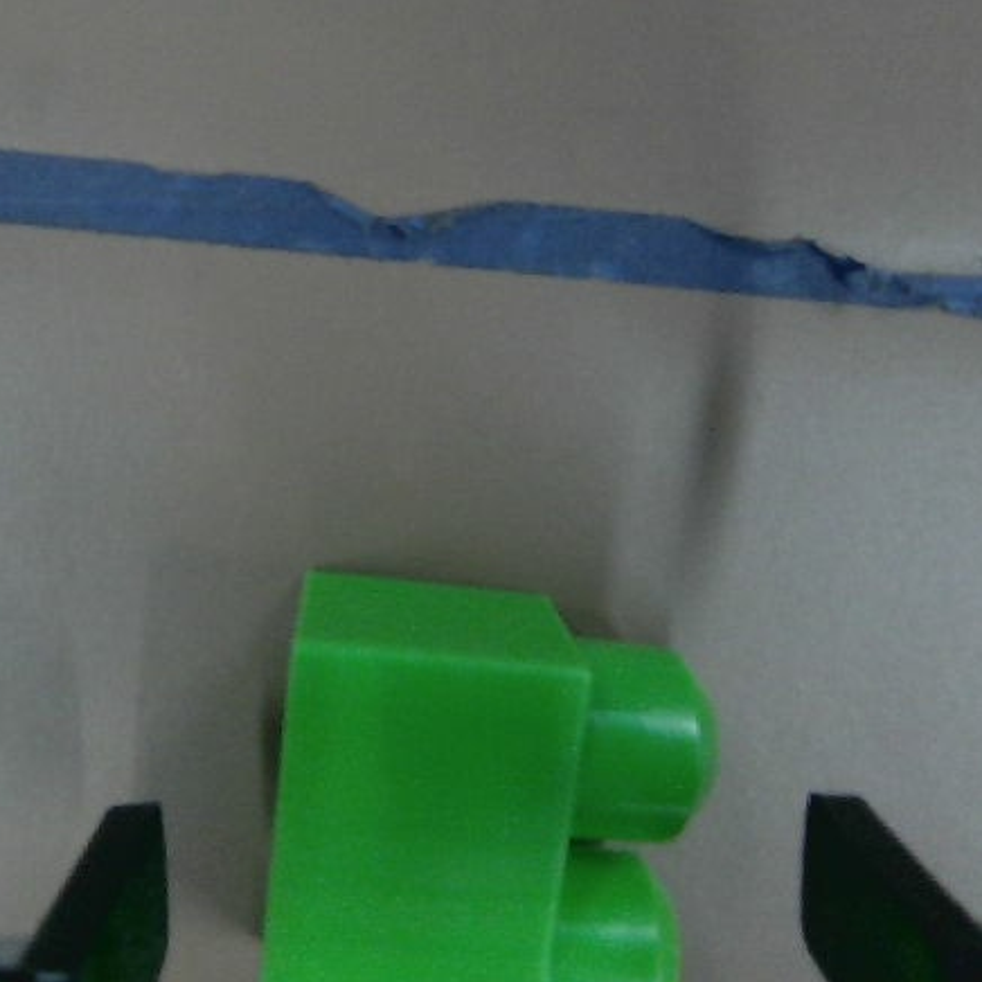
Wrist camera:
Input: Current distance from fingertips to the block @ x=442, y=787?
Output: It's 3.4cm.
